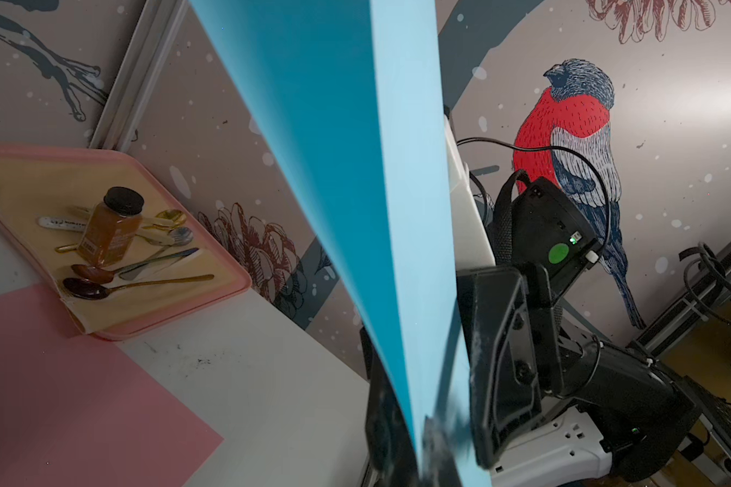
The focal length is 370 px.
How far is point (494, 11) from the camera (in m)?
0.58
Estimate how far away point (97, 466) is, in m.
0.37
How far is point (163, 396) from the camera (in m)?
0.46
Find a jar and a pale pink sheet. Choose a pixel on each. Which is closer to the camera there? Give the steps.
Jar: pixel (115, 219), depth: about 49.5 cm
Pale pink sheet: pixel (50, 448), depth: about 35.4 cm
Depths: 35.4 < 49.5
Closer: pale pink sheet
